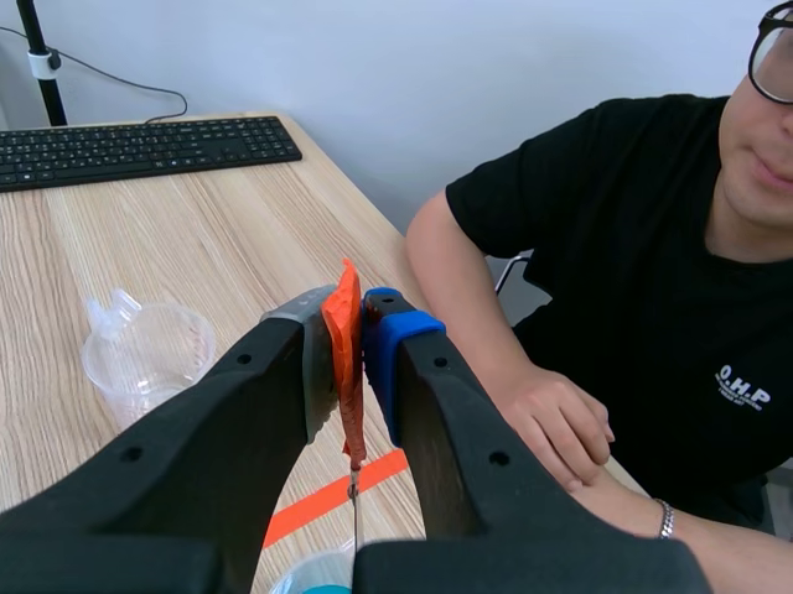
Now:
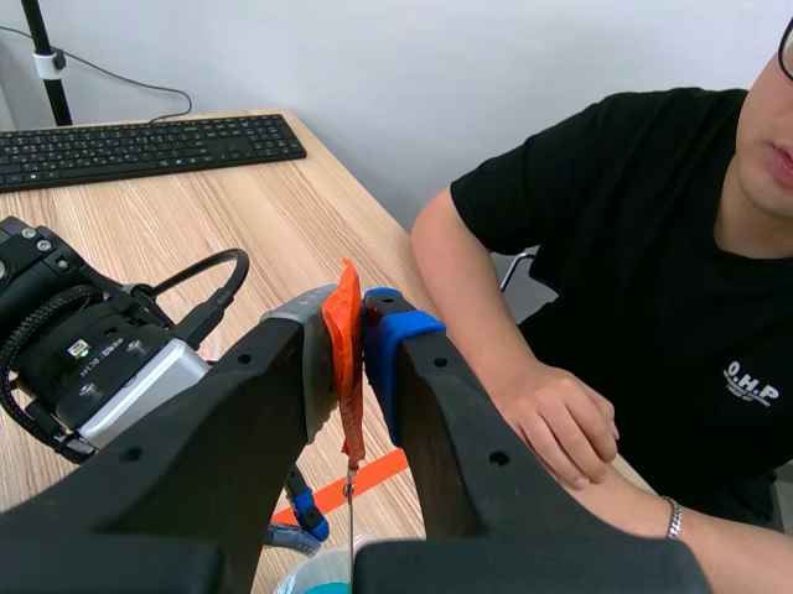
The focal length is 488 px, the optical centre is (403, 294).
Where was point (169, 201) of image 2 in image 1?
[164, 202]
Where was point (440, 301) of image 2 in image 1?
[435, 303]
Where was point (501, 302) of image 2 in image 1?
[495, 305]
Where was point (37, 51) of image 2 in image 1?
[32, 50]
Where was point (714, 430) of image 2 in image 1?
[706, 433]
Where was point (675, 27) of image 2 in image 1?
[669, 34]
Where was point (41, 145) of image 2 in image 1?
[35, 145]
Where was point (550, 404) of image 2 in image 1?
[544, 406]
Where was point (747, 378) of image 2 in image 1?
[739, 381]
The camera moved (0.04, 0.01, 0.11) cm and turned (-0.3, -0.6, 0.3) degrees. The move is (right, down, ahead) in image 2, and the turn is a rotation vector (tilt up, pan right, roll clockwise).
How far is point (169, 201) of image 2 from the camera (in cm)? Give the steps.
In image 1: (164, 202)
Lens distortion: small
Corrected for the turn = (164, 202) rotated by (0.3, 0.6, -0.3) degrees = (170, 201)
Disparity in x = 170 - 169 = 1 px, too small to triangulate
Estimated depth ≈ 63.0 cm
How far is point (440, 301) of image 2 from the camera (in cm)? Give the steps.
In image 1: (435, 303)
Lens distortion: small
Corrected for the turn = (435, 303) rotated by (0.3, 0.6, -0.3) degrees = (440, 300)
Disparity in y = 300 - 301 = -1 px, too small to triangulate
Estimated depth ≈ 57.0 cm
